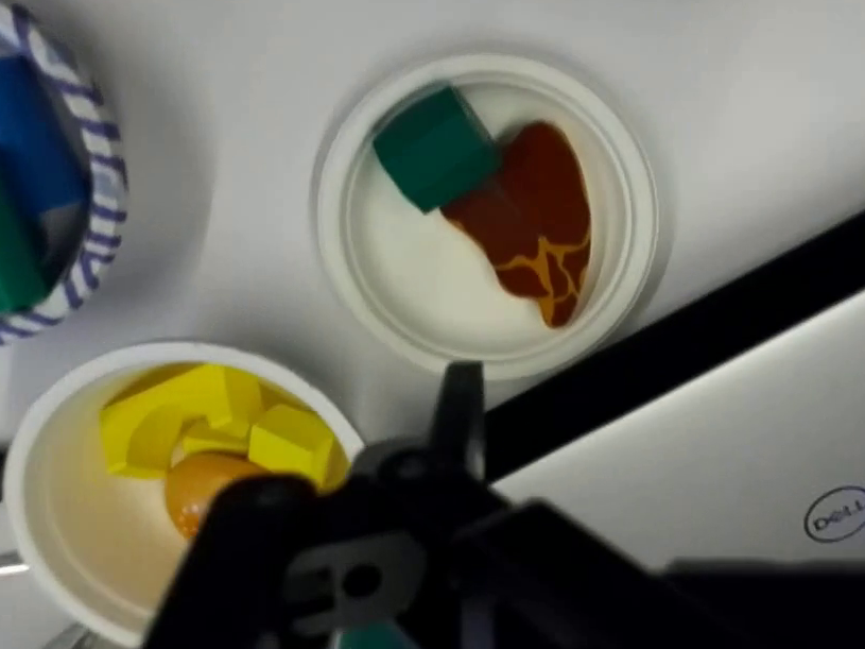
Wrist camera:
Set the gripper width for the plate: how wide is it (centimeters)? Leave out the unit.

15.4

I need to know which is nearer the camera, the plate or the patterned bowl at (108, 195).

patterned bowl

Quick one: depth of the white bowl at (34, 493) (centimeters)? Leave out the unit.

32.4

